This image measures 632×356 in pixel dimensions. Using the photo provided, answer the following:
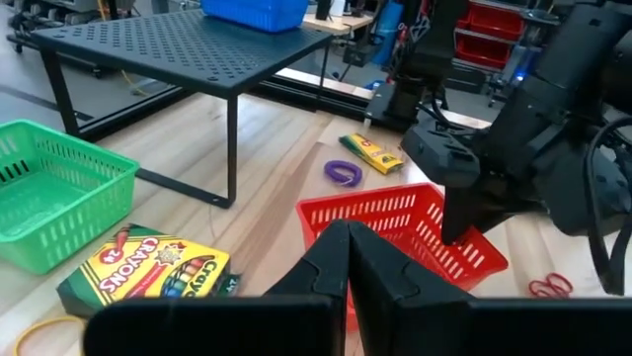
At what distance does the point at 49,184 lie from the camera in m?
0.329

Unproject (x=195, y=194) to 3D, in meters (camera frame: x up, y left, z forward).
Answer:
(-0.015, 0.138, 0.356)

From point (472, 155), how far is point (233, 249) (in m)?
0.221

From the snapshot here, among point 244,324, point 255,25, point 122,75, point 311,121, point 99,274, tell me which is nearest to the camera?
point 244,324

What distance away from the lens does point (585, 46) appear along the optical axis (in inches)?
7.61

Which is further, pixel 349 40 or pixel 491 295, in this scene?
pixel 349 40

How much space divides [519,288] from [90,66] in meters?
3.135

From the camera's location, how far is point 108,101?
2201 millimetres

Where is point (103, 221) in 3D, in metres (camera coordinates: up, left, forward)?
(-0.036, 0.193, 0.284)

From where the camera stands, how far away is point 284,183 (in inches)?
15.74

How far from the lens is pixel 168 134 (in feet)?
1.481

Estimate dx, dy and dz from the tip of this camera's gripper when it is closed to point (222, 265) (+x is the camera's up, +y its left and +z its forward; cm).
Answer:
(-4.9, 8.7, 14.6)

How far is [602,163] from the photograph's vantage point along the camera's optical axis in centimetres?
20.2

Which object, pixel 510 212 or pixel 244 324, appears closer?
pixel 244 324

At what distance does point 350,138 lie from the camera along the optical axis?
498 mm

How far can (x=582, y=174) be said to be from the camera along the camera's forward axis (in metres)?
0.195

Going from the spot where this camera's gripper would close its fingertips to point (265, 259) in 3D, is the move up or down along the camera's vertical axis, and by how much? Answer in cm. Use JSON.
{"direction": "down", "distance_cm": 5.5}

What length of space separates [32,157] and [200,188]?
0.562 feet

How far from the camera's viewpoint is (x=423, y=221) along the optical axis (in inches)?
13.33

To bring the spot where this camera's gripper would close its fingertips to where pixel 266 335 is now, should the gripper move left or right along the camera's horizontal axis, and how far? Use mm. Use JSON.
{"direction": "left", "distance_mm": 16}

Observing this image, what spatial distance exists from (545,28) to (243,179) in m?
3.839

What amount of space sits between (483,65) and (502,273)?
12.812 feet

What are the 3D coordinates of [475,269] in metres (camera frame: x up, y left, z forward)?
(-0.077, -0.138, 0.279)

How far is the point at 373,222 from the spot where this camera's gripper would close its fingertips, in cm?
22.4

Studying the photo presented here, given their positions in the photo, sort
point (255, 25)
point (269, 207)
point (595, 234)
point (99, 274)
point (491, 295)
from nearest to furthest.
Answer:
point (595, 234) < point (99, 274) < point (491, 295) < point (269, 207) < point (255, 25)

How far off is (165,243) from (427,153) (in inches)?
8.54

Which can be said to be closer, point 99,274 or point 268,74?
point 99,274
